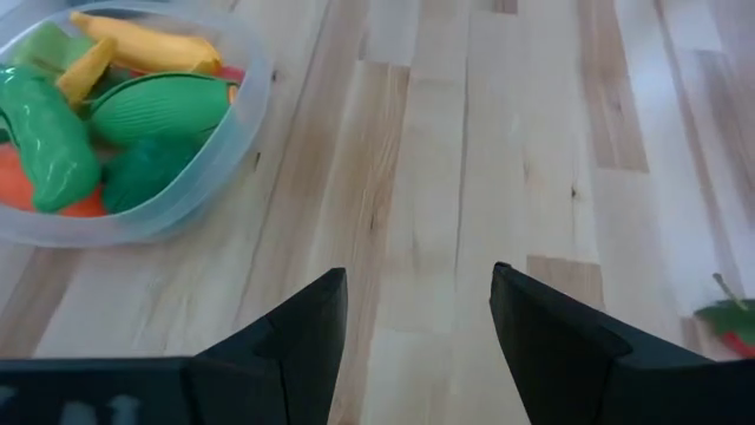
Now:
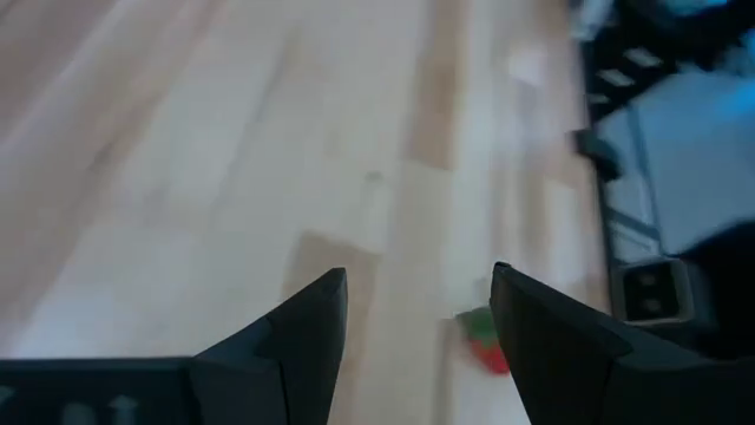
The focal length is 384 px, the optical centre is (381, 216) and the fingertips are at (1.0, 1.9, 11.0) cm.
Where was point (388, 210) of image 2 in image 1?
[594, 222]
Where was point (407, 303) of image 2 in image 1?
[639, 307]
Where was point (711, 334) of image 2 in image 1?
out of view
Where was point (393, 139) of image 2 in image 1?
[579, 154]
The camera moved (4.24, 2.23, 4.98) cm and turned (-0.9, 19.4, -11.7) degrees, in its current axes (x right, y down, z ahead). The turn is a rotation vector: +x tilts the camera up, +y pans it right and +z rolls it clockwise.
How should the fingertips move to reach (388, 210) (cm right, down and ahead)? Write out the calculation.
Same point in image 1: (594, 222)
Lens distortion: small
With the camera's turn undone = (594, 222) rotated by (0.9, -19.4, 11.7) degrees = (443, 241)
Shift in x = 443 - 388 = 55 px
Pixels from centre = 443 - 381 = 62 px
Depth = (focal length * move right - pixels from centre * move ahead) / shift = (384 * 4.24 - 62 * 4.98) / 55 = (1628.16 - 308.76) / 55 = 1319.4 / 55 = 24.0 cm
Right of the camera = (x - centre x) * depth / focal length = (388 - 381) * 24.0 / 384 = 0.4 cm
Down from the camera = (y - centre y) * depth / focal length = (210 - 216) * 24.0 / 384 = -0.4 cm
Offset = (right, down, depth) - fingertips = (0.4, -0.4, 24.0) - (1.0, 1.9, 11.0) = (-0.6, -2.3, 13.0) cm
If I closed now, would that point be between the fingertips? no
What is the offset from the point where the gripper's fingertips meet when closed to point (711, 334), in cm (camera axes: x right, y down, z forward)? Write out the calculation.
Same point in image 1: out of view, so can't triangulate
Estimated depth ~ 23.7 cm
Right of the camera ~ 20.7 cm
Down from the camera ~ 7.4 cm
Offset = (right, down, depth) - fingertips = (20.7, 7.4, 23.7) - (1.0, 1.9, 11.0) = (19.7, 5.5, 12.7) cm
If I closed now, would that point be between the fingertips? no
